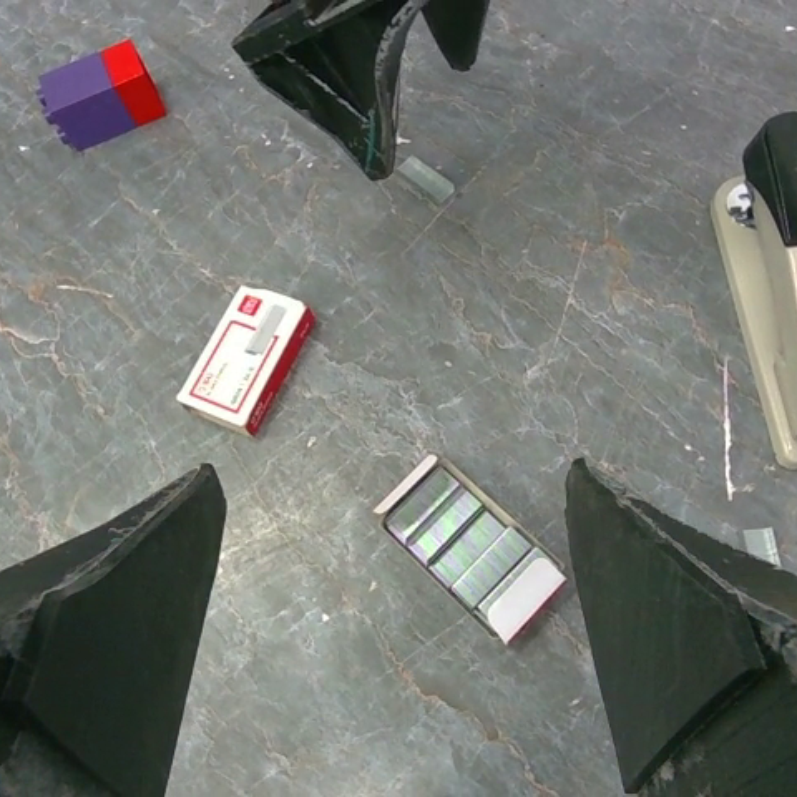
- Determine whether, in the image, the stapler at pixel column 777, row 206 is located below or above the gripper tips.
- above
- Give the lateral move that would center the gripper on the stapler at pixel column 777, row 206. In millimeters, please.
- 162mm right
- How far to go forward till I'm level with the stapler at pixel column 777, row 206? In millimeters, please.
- 174mm
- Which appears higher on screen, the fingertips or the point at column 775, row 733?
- the fingertips
